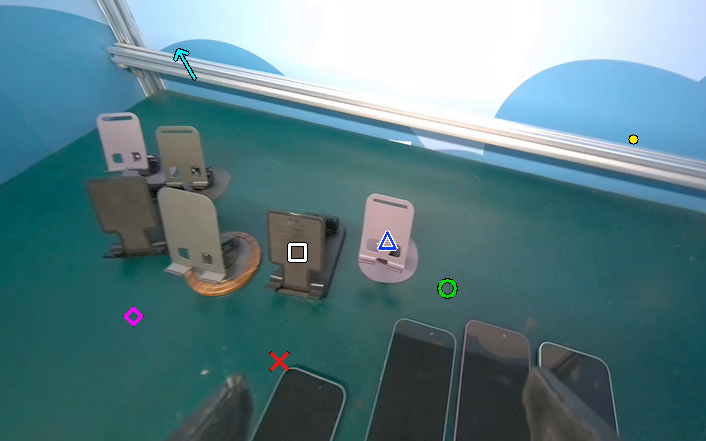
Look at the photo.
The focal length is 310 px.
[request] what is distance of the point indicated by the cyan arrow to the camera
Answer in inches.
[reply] around 27.1 inches
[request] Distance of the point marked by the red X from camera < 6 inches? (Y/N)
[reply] N
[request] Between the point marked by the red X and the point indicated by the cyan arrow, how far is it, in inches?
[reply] around 26.0 inches
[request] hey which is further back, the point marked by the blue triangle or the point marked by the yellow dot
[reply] the point marked by the yellow dot
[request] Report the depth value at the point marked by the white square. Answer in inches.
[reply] around 14.4 inches
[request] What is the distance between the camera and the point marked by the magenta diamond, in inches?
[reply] around 15.4 inches
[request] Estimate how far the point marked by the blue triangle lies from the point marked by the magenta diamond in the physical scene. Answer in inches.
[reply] around 12.2 inches
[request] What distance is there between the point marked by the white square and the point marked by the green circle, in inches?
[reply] around 7.7 inches
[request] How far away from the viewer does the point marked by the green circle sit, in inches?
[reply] around 15.4 inches
